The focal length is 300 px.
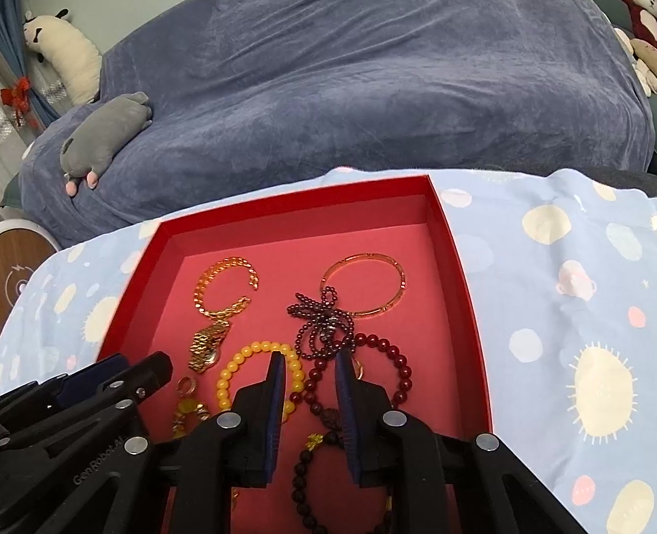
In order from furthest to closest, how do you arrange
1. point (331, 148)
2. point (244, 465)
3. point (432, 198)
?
point (331, 148) → point (432, 198) → point (244, 465)

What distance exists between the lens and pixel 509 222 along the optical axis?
229 millimetres

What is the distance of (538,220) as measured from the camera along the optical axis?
221 millimetres

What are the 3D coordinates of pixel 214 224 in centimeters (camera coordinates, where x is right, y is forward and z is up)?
(-10.0, 25.6, 3.9)

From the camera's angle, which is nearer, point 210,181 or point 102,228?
point 210,181

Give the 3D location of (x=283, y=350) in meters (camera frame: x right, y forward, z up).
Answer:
(-0.029, 0.194, -0.054)

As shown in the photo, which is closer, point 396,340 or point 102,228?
point 396,340

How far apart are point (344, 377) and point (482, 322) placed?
0.413 ft

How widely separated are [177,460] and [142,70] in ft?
4.976

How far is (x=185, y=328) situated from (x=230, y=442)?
0.611 feet

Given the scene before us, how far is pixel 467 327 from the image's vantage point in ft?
0.462

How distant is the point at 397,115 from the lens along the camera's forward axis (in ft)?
2.046

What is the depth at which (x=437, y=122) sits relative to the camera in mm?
618

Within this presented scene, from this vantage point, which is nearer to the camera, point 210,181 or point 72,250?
point 72,250

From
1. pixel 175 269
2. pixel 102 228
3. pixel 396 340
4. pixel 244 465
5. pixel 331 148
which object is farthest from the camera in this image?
pixel 102 228

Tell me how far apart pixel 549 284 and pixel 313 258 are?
0.187 m

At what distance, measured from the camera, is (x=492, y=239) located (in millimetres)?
221

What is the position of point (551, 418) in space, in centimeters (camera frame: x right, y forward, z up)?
(13.1, 12.5, -8.3)

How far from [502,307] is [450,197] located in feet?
0.400

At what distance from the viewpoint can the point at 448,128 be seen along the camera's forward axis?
620mm

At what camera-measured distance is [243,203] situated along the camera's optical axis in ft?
0.786

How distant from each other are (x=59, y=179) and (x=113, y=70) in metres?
0.677

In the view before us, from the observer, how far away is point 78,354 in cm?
23.9
